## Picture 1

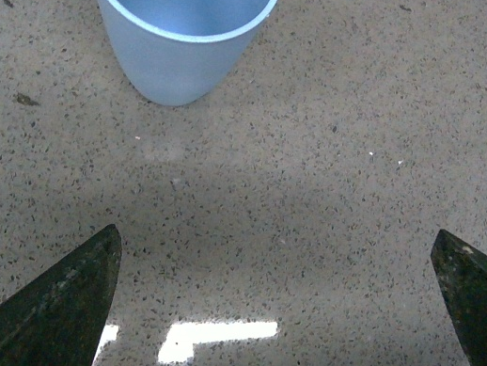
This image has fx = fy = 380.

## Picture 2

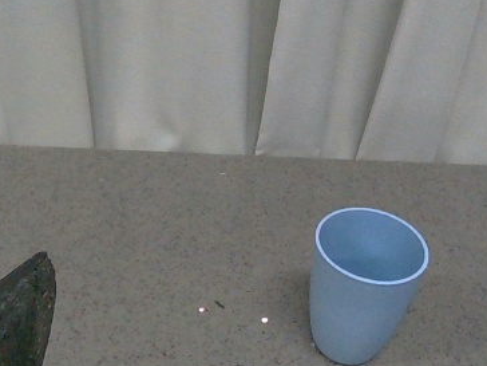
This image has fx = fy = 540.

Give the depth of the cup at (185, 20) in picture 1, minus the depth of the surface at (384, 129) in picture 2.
-41.1 cm
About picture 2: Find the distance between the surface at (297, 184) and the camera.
61.5 cm
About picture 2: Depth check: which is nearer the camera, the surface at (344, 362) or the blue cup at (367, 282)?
the blue cup at (367, 282)
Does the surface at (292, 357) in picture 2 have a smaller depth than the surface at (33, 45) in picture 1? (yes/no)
no
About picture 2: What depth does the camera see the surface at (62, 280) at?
46.2 cm
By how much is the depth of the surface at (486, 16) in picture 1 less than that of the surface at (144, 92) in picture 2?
28.6 cm
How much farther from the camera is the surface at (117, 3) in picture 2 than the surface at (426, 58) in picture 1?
25.7 cm
